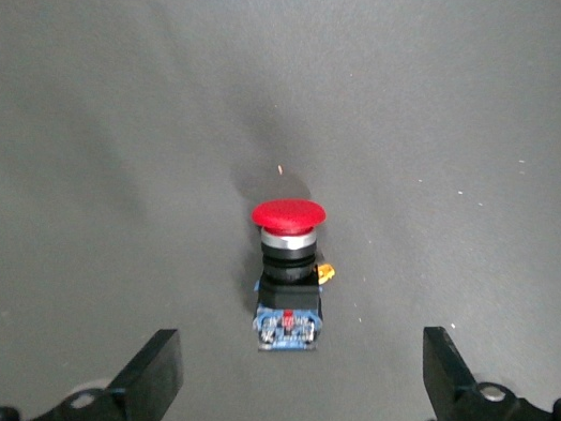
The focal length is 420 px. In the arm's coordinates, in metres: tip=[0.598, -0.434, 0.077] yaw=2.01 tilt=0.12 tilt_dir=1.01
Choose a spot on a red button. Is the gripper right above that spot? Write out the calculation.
Red button: at (288, 277)
Going straight down, the gripper lands at: (303, 298)
Error right in the image ≈ -0.008 m
Error up in the image ≈ 0.011 m
Image right, in the arm's axes = (cos(yaw), sin(yaw)) = (cos(2.01), sin(2.01)) = (-0.425, 0.905)
Image up, in the arm's axes = (-sin(yaw), cos(yaw)) = (-0.905, -0.425)
Move = error right × image right + error up × image up = -0.008 × (-0.425, 0.905) + 0.011 × (-0.905, -0.425) = (-0.007, -0.012) m
Goal = tip + move = (0.598, -0.434) + (-0.007, -0.012) = (0.591, -0.446) m
Length of the move = √((-0.007)² + (-0.012)²) = 0.014 m
Lined up (within 0.02 m)? 0.014 < 0.02, so yes
